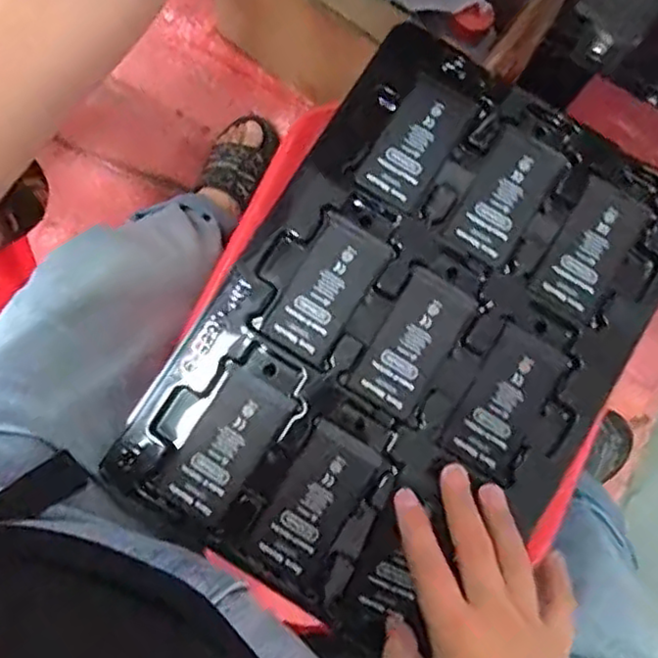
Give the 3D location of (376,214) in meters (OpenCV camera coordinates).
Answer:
(0.029, -0.069, 0.406)

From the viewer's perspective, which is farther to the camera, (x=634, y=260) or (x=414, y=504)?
(x=634, y=260)

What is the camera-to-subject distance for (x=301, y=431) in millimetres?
391

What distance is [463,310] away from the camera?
40.1 centimetres

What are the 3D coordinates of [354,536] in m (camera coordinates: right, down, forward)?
(0.015, 0.117, 0.384)

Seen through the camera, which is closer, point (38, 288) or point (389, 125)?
point (389, 125)

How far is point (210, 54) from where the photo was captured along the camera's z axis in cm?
95.4

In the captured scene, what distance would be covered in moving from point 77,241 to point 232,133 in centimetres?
42.1

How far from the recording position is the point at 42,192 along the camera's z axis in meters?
0.876

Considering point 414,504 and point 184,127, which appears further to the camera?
point 184,127

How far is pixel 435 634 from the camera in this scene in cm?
31.8

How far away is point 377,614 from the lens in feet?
1.238

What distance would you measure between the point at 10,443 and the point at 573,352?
0.336 meters

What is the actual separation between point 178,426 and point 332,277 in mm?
124

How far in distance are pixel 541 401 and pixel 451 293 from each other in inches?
3.25

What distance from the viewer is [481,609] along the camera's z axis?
32.2 centimetres

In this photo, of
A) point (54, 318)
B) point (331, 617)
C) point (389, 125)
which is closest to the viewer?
point (331, 617)

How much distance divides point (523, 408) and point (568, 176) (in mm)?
145

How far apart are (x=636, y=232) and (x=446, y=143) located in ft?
0.421

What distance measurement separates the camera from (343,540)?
383 millimetres

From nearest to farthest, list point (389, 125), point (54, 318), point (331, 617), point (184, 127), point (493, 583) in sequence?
1. point (493, 583)
2. point (331, 617)
3. point (389, 125)
4. point (54, 318)
5. point (184, 127)

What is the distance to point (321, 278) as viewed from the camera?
0.402 meters

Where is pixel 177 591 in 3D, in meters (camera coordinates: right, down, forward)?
(-0.069, 0.121, 0.316)
